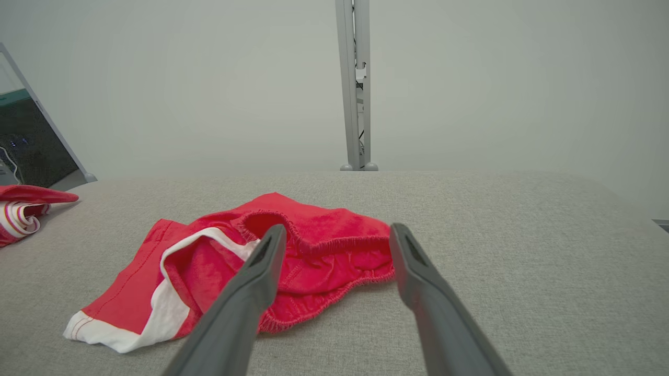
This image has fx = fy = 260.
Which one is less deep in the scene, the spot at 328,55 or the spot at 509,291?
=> the spot at 509,291
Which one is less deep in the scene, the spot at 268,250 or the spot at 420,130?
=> the spot at 268,250
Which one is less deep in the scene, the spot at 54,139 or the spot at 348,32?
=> the spot at 348,32
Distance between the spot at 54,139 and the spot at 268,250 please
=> 2182 millimeters
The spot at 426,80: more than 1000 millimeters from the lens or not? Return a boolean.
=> false
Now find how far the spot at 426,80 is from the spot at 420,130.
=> 121 millimeters
